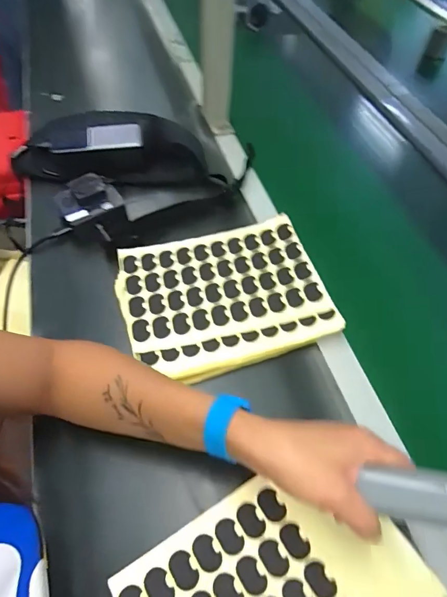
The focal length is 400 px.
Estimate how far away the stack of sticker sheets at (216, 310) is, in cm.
46.6
